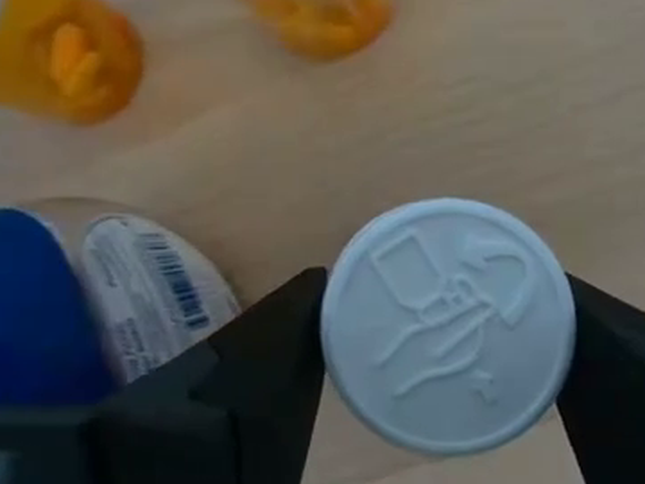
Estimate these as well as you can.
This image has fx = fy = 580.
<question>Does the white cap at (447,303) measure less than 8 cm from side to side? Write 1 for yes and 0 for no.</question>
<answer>1</answer>
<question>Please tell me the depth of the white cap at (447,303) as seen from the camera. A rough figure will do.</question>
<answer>Roughly 8 cm from the viewpoint.</answer>
